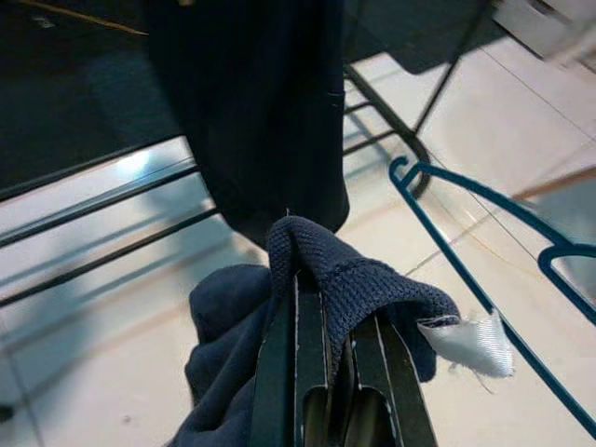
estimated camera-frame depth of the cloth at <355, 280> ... 3in
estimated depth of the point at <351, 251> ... 4in
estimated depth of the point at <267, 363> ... 3in
